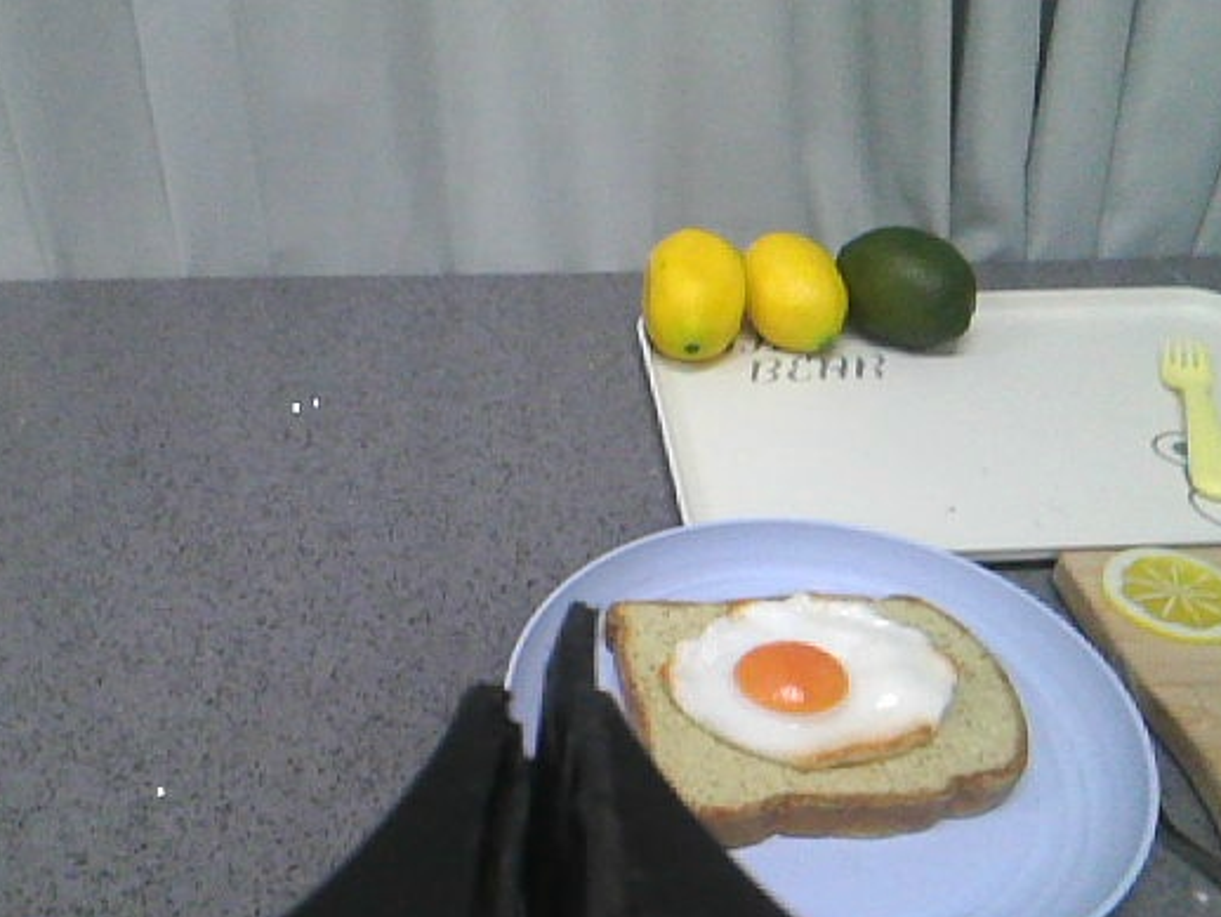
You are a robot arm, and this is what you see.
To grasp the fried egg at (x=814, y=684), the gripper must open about 10.4 cm.
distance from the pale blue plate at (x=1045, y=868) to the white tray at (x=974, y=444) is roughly 27.5 cm
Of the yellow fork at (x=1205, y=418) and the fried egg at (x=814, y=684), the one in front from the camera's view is the fried egg.
